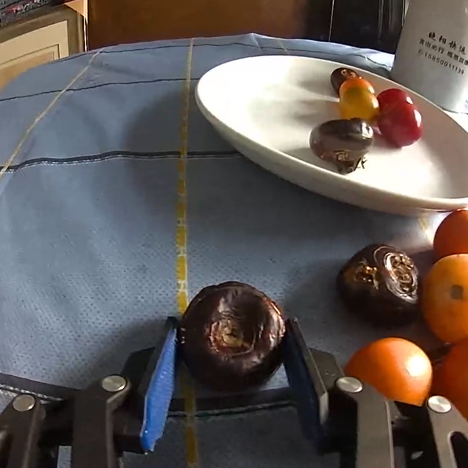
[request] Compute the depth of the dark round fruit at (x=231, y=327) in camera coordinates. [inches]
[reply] 4.3 in
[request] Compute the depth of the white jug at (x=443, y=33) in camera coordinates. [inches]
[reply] 10.5 in
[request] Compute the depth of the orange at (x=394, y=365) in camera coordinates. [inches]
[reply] 3.5 in
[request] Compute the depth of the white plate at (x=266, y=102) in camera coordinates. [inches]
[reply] 10.1 in
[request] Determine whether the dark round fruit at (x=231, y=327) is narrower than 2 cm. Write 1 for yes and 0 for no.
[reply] 0
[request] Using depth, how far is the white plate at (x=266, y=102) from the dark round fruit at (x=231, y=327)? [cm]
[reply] 22.3 cm
